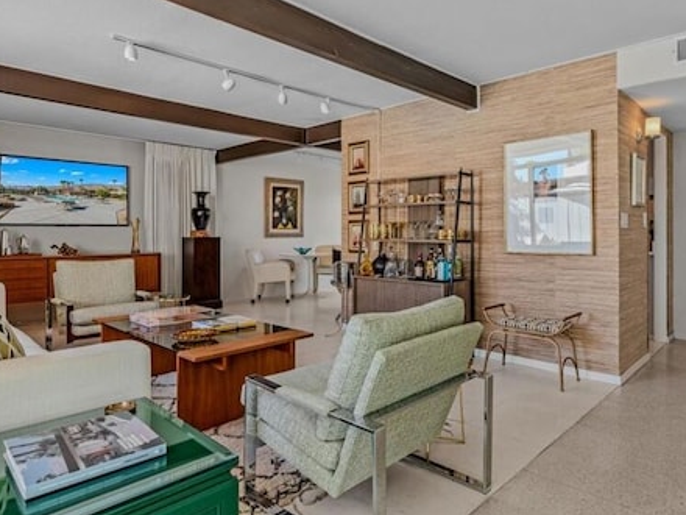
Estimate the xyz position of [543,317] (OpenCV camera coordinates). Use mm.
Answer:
(1722, 510, 4108)

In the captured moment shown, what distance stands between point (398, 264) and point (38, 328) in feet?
13.9

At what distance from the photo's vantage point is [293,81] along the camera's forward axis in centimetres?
447

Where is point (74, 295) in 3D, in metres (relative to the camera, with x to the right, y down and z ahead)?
(-2.56, 0.35, 4.92)

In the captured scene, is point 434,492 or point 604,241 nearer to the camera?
point 434,492

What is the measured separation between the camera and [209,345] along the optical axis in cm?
309

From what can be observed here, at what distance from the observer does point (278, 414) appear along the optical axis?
2138mm

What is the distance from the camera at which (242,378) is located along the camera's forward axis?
10.6 feet

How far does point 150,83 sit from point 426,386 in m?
4.04

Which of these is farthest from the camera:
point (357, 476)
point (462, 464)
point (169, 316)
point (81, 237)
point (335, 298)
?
point (335, 298)

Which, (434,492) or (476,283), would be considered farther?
(476,283)

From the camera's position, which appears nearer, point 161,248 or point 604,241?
point 604,241

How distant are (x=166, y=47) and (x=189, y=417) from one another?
8.67ft

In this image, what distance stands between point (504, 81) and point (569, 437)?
3.04 m

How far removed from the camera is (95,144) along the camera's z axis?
22.4ft

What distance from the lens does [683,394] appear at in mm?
3396

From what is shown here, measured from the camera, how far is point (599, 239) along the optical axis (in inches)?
148

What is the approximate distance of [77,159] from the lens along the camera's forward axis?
263 inches

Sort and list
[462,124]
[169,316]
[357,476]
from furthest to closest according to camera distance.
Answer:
[462,124], [169,316], [357,476]

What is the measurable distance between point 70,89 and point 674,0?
15.9 feet

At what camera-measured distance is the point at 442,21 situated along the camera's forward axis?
3118 millimetres

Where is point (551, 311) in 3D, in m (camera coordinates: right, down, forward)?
(1.78, 0.46, 4.09)

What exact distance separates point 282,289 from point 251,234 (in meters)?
1.12
